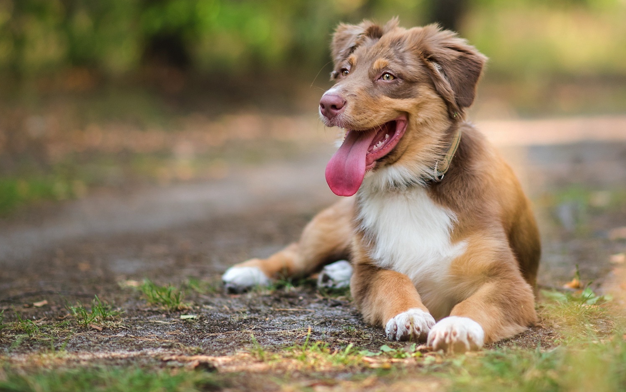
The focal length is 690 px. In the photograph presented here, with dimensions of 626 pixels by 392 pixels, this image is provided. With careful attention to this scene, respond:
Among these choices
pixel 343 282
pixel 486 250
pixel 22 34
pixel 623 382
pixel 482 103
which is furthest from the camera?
pixel 482 103

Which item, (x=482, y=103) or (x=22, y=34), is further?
(x=482, y=103)

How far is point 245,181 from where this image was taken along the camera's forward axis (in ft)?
34.8

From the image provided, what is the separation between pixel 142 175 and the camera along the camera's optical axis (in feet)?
35.0

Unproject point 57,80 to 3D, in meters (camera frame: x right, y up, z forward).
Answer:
(-5.66, 2.55, 15.01)

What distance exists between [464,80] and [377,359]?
1.87 metres

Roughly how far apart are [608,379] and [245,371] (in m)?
1.52

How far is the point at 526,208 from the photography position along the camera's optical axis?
4715 mm

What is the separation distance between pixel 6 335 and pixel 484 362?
2495mm

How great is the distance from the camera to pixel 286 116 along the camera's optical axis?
16868 mm

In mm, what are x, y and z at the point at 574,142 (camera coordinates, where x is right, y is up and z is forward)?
(4972, 1014, 13190)

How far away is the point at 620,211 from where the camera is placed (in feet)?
24.3

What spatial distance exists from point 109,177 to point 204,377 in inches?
311

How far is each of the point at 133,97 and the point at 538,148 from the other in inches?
337

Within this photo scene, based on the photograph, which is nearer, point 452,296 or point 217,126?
point 452,296

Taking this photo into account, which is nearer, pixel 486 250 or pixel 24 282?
pixel 486 250

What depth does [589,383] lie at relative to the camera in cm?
261

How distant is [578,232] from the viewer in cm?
675

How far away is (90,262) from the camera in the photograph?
5815 millimetres

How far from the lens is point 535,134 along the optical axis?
569 inches

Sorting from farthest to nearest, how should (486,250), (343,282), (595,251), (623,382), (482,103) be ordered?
(482,103), (595,251), (343,282), (486,250), (623,382)

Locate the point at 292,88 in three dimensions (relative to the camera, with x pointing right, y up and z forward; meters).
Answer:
(-0.59, 3.02, 19.16)

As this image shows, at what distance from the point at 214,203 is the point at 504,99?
535 inches
